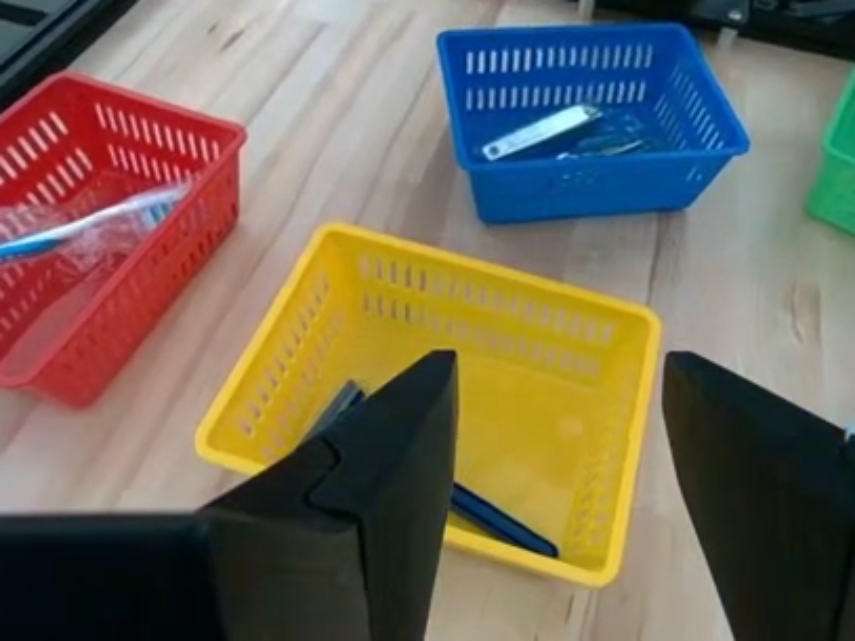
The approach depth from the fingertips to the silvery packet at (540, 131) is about 0.33 metres.
